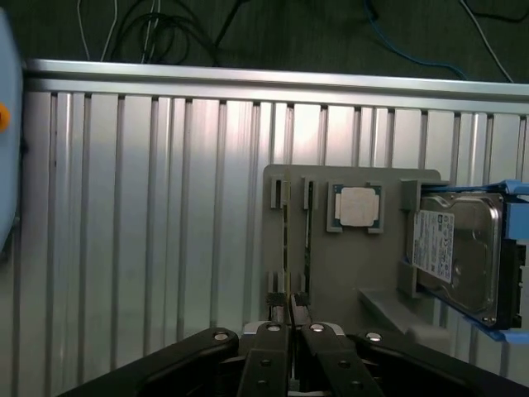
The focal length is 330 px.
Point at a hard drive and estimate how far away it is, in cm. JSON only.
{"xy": [467, 264], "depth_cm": 26.3}
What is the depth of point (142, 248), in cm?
38.5
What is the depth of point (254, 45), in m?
1.192
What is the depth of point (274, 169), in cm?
37.7
